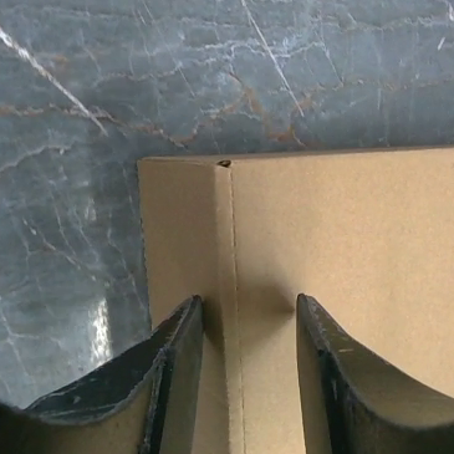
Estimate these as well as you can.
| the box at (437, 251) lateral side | Right. |
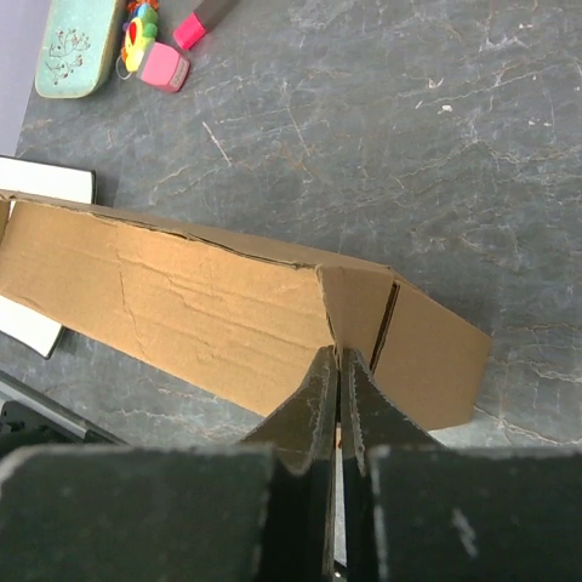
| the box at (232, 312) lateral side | Left. |
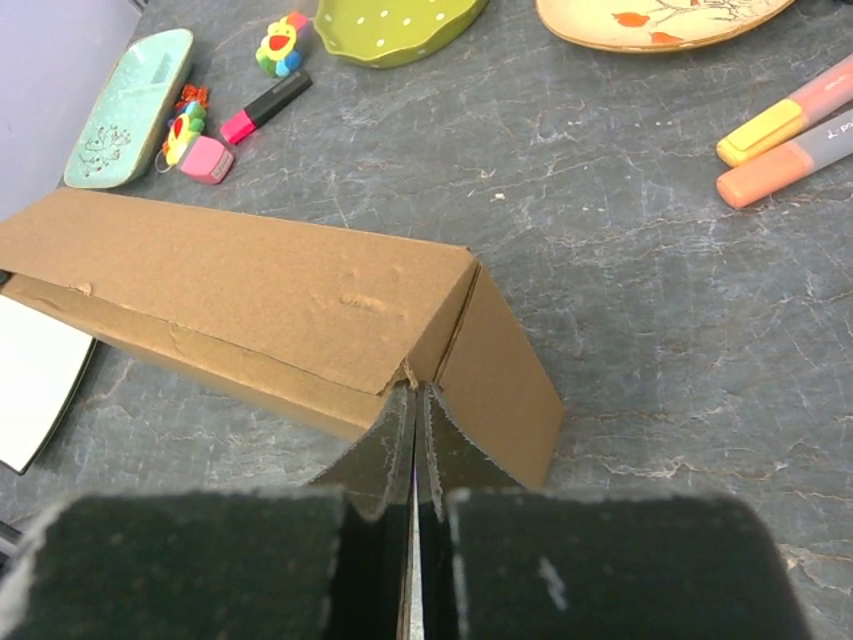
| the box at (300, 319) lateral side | Left. |
